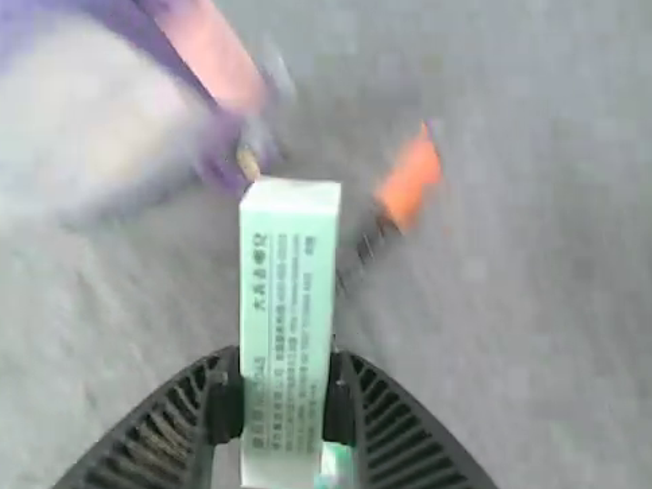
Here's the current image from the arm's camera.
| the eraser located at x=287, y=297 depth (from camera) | 11.1 centimetres. |
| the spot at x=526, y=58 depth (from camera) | 32.9 centimetres. |
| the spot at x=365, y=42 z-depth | 35.2 centimetres. |
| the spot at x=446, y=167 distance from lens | 32.0 centimetres. |
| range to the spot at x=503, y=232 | 30.3 centimetres. |
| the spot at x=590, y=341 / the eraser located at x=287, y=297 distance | 21.5 centimetres. |
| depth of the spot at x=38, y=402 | 32.3 centimetres. |
